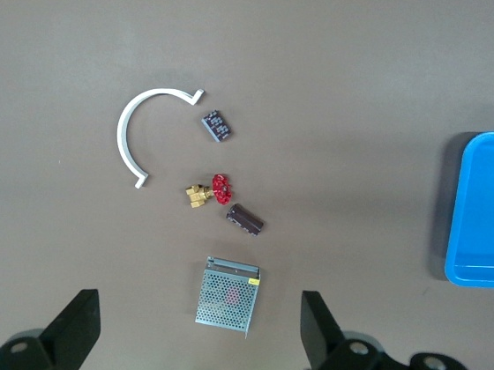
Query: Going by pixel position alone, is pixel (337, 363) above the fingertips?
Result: no
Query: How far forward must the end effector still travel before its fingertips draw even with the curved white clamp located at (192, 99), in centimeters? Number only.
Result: 40.2
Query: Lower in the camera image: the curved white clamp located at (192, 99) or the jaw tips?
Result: the jaw tips
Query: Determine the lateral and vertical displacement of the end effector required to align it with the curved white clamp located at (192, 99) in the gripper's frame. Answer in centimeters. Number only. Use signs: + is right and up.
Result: [-3.7, 15.8]
